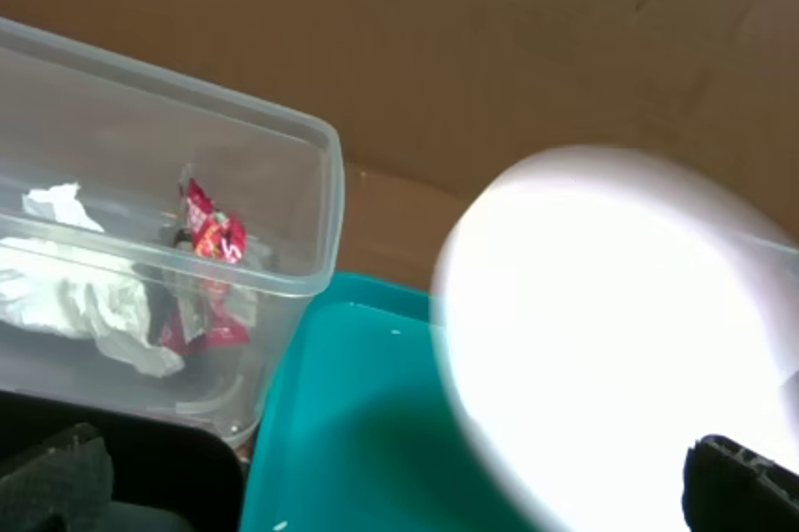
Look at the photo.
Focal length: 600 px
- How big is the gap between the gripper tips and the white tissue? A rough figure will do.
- 0.24 metres
